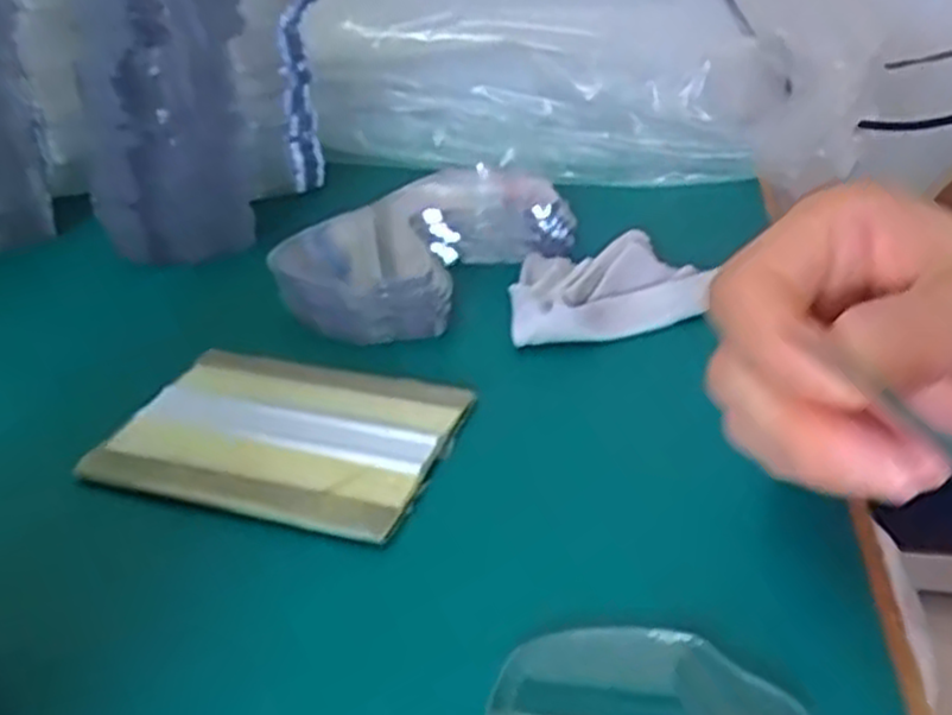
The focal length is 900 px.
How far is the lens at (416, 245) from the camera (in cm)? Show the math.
Endpoints: (294, 316), (562, 198)
True size ≈ 12.2 cm
Size in pixels = √((562 - 294)² + (316 - 198)²) = 293 px
Distance from the camera = focal length × true size / size in pixels = 900 × 12.2 / 293 = 37.5 cm
